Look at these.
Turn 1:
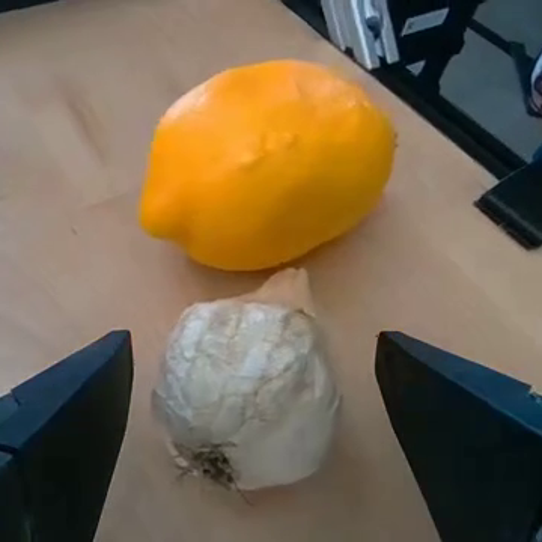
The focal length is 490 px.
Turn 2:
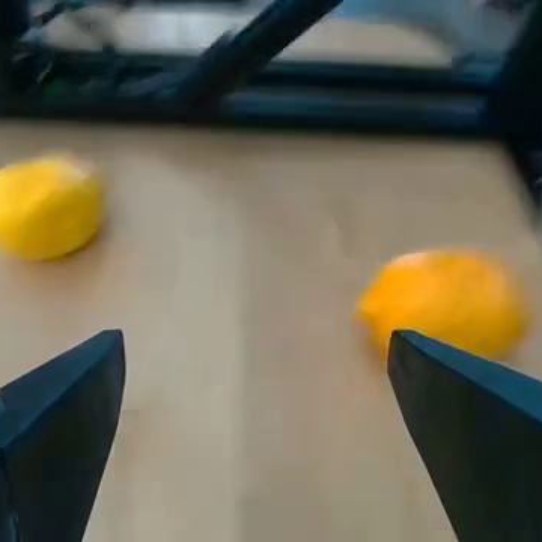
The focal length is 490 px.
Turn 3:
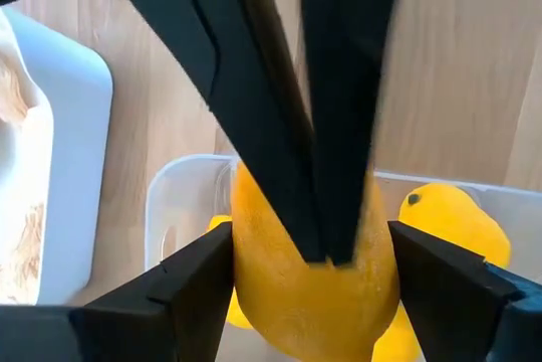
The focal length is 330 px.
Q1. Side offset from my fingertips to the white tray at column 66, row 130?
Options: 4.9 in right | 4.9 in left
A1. 4.9 in left

